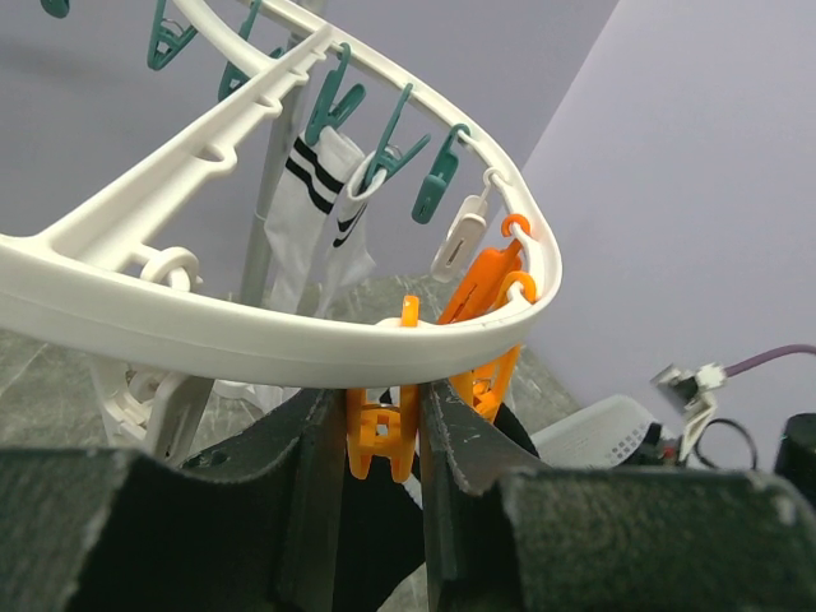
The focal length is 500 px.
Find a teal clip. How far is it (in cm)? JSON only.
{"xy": [435, 185], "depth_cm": 29.8}
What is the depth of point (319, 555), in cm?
9.5
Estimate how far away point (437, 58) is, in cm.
66.0
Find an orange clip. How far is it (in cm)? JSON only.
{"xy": [395, 445], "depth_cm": 14.0}
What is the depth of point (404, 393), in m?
0.129
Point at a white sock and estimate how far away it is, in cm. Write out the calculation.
Pixel: (315, 175)
Edge pixels: (271, 205), (322, 228)
Size in the image = √((322 - 271)² + (228 - 205)²) = 56 px
Physical size ≈ 4.4 cm
Distance from the camera = focal length × physical size / size in the image = 500 × 4.4 / 56 = 39.3 cm
